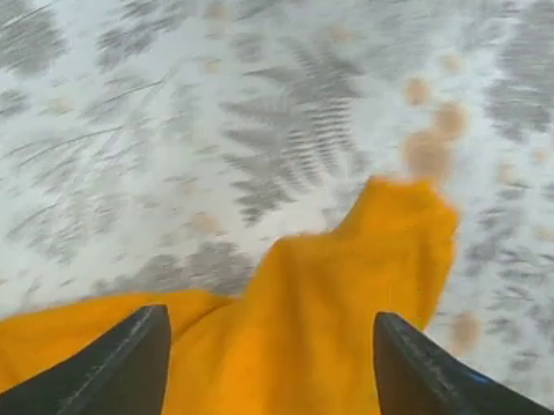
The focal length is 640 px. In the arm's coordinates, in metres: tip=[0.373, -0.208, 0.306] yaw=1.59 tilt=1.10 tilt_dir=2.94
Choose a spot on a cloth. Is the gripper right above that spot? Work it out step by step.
Cloth: pixel (271, 404)
Going straight down, the gripper lands at: (97, 346)
Gap right in the picture ≈ 0.106 m
Gap up in the picture ≈ -0.036 m
Picture right, in the arm's axes = (cos(yaw), sin(yaw)) = (cos(1.59), sin(1.59)) = (-0.019, 1.000)
Picture up, in the arm's axes = (-sin(yaw), cos(yaw)) = (-1.000, -0.019)
Move = gap right * picture right + gap up * picture up = 0.106 * (-0.019, 1.000) + (-0.036) * (-1.000, -0.019) = (0.034, 0.107) m
New position = tip + move = (0.373, -0.208) + (0.034, 0.107) = (0.407, -0.101) m
Distance to move = sqrt(0.034^2 + 0.107^2) = 0.112 m
Lined up (within 0.02 m)? 0.112 >= 0.02, so no
